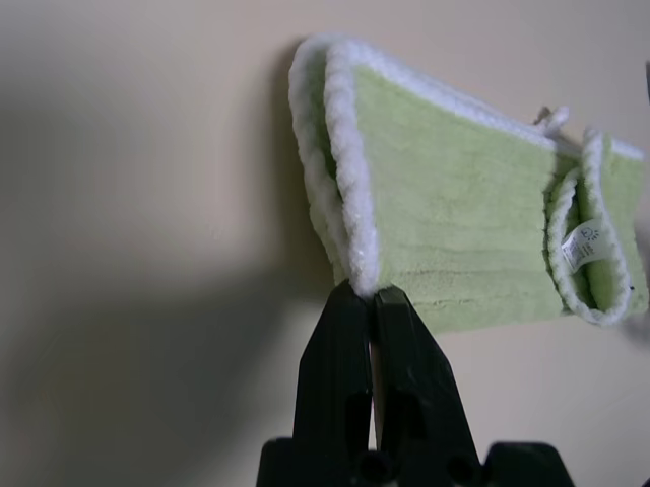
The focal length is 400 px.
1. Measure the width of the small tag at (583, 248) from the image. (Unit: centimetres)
2.0 centimetres
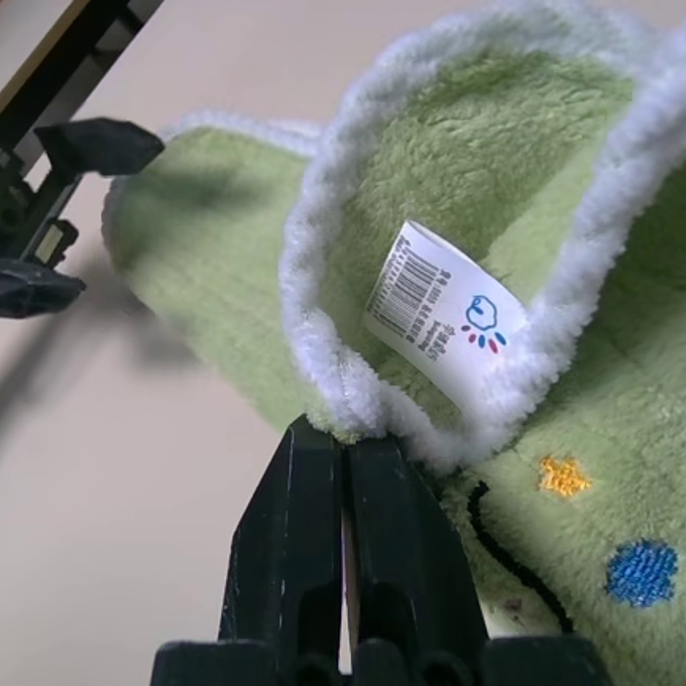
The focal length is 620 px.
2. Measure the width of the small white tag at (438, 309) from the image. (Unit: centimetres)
3.1 centimetres
